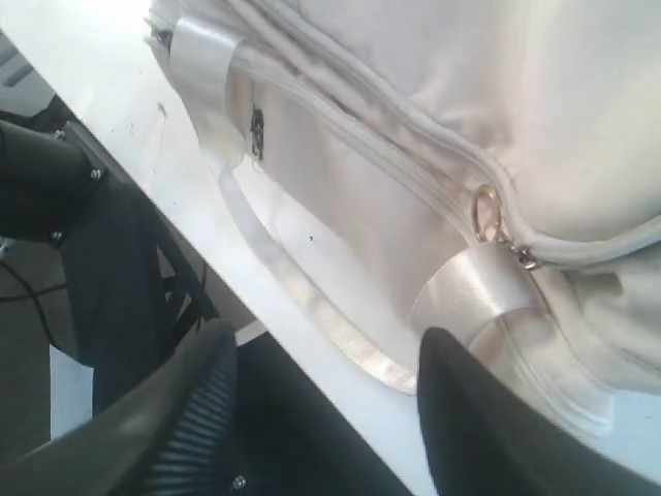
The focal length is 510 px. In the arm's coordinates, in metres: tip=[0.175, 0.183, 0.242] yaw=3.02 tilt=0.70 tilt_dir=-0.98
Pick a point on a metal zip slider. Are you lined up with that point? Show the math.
Metal zip slider: at (485, 191)
Spot straight below the gripper: (498, 330)
Error right in the image ≈ 0.014 m, after correcting for the viewing angle (in raw pixels, the point is left of the landing spot)
Error up in the image ≈ 0.067 m
Image right, in the arm's axes = (cos(yaw), sin(yaw)) = (cos(3.02), sin(3.02)) = (-0.993, 0.121)
Image up, in the arm's axes = (-sin(yaw), cos(yaw)) = (-0.121, -0.993)
Move = error right · image right + error up · image up = 0.014 · (-0.993, 0.121) + 0.067 · (-0.121, -0.993) = (-0.022, -0.065) m
Target = tip + move = (0.175, 0.183) + (-0.022, -0.065) = (0.153, 0.118) m
Distance to move = √((-0.022)² + (-0.065)²) = 0.069 m
Lined up (within 0.02 m)? 0.069 ≥ 0.02, so no
